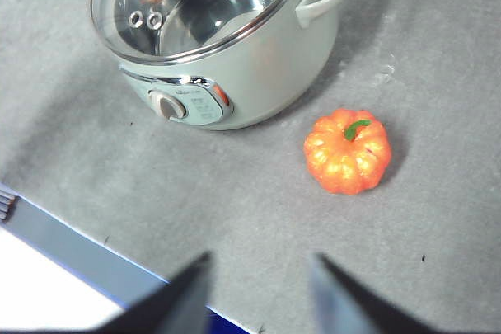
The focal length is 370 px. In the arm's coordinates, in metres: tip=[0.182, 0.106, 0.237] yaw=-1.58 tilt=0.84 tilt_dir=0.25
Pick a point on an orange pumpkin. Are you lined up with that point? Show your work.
Orange pumpkin: pixel (347, 147)
Spot straight below the gripper: (329, 322)
Offset right in the image ~ 0.032 m
Offset up in the image ~ 0.145 m
Image right, in the arm's axes = (cos(yaw), sin(yaw)) = (cos(-1.58), sin(-1.58)) = (-0.009, -1.000)
Image up, in the arm's axes = (-sin(yaw), cos(yaw)) = (1.000, -0.009)
Move = offset right * image right + offset up * image up = 0.032 * (-0.009, -1.000) + 0.145 * (1.000, -0.009) = (0.145, -0.033) m
Target = tip + move = (0.182, 0.106) + (0.145, -0.033) = (0.327, 0.073) m
Distance to move = sqrt(0.145**2 + (-0.033)**2) = 0.149 m
Lined up (within 0.02 m)? 0.149 >= 0.02, so no
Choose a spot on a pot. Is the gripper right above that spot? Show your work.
Pot: pixel (217, 60)
Spot straight below the gripper: (329, 322)
Offset right in the image ~ -0.069 m
Offset up in the image ~ 0.202 m
Image right, in the arm's axes = (cos(yaw), sin(yaw)) = (cos(-1.58), sin(-1.58)) = (-0.009, -1.000)
Image up, in the arm's axes = (-sin(yaw), cos(yaw)) = (1.000, -0.009)
Move = offset right * image right + offset up * image up = -0.069 * (-0.009, -1.000) + 0.202 * (1.000, -0.009) = (0.203, 0.067) m
Target = tip + move = (0.182, 0.106) + (0.203, 0.067) = (0.385, 0.173) m
Distance to move = sqrt(0.203**2 + 0.067**2) = 0.214 m
Lined up (within 0.02 m)? 0.214 >= 0.02, so no
